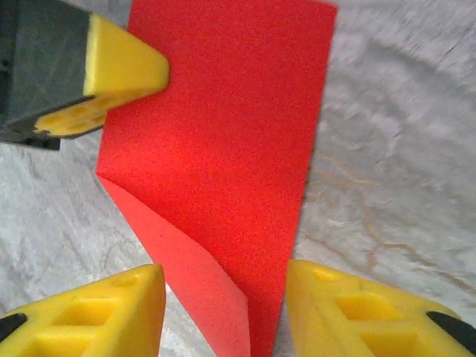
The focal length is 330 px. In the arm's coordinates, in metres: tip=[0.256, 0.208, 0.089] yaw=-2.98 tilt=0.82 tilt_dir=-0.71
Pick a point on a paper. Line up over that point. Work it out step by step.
Paper: at (205, 160)
Spot straight below the gripper: (317, 247)
Error right in the picture ≈ -0.043 m
Error up in the picture ≈ 0.042 m
Picture right, in the arm's axes = (cos(yaw), sin(yaw)) = (cos(-2.98), sin(-2.98)) = (-0.987, -0.161)
Picture up, in the arm's axes = (-sin(yaw), cos(yaw)) = (0.161, -0.987)
Move = error right × picture right + error up × picture up = -0.043 × (-0.987, -0.161) + 0.042 × (0.161, -0.987) = (0.049, -0.035) m
Target = tip + move = (0.256, 0.208) + (0.049, -0.035) = (0.305, 0.173) m
Distance to move = √(0.049² + (-0.035)²) = 0.060 m
Already lined up (within 0.02 m)? 0.060 ≥ 0.02, so no
